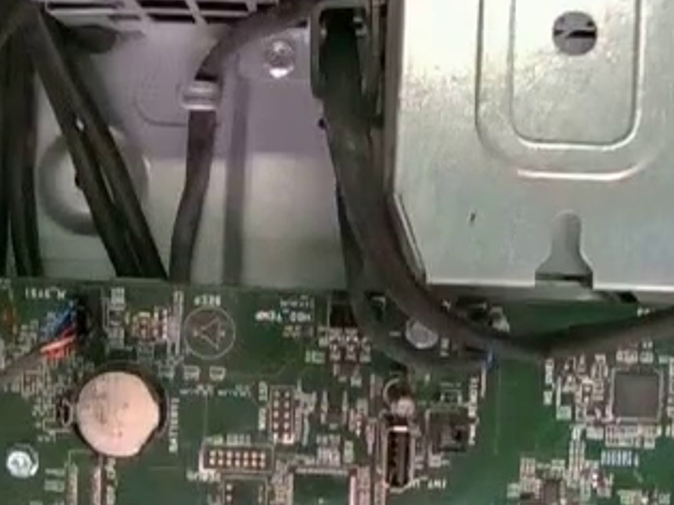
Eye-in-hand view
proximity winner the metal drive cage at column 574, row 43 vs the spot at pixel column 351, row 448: metal drive cage at column 574, row 43
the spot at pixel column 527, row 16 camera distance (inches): 5
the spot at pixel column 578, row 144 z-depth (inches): 5
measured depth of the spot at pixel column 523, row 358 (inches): 7
